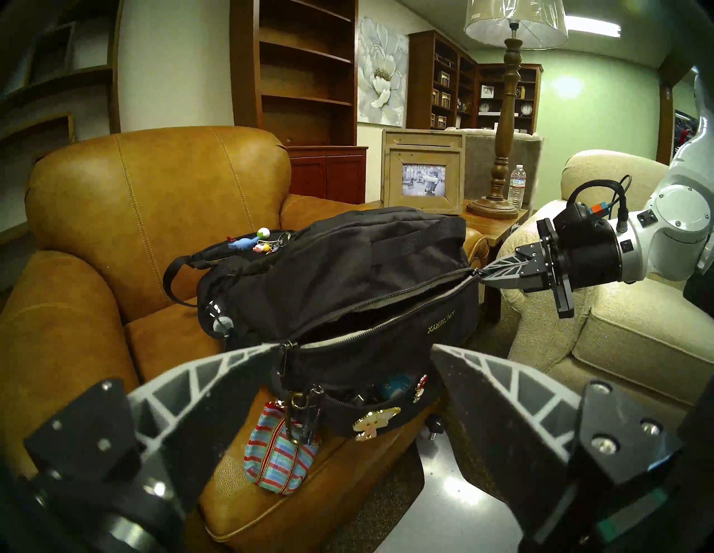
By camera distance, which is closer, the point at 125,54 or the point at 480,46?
the point at 125,54

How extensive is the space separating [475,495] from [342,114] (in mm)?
2454

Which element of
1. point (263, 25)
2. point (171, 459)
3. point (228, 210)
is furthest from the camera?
point (263, 25)

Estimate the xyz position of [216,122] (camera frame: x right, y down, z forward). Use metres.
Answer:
(-0.899, -0.986, 1.615)

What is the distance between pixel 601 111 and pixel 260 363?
4.875m

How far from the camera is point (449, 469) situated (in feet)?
2.172

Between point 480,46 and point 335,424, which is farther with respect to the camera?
point 480,46

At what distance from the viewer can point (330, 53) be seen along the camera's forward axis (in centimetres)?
198.7

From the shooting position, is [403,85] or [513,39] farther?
[403,85]

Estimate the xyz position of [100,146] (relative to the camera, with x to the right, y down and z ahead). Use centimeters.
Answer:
(-66.1, -33.4, 56.2)

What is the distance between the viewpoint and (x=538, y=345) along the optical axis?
0.716 m

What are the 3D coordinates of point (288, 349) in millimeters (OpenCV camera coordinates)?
(-60, 67, 241)

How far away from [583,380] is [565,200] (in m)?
0.860

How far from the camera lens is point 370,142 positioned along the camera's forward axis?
2681 mm

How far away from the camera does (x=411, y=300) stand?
0.276m

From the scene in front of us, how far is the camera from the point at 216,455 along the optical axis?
7.9 centimetres

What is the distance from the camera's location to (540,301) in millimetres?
681

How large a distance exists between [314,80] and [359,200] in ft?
3.295

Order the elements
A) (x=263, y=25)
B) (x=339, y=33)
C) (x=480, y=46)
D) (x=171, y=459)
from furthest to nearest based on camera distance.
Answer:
1. (x=480, y=46)
2. (x=339, y=33)
3. (x=263, y=25)
4. (x=171, y=459)

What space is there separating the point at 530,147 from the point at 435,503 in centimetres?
202.8

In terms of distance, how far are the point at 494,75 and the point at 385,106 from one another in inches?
88.20

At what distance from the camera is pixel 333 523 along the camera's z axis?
47.0cm

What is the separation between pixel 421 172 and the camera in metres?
0.986
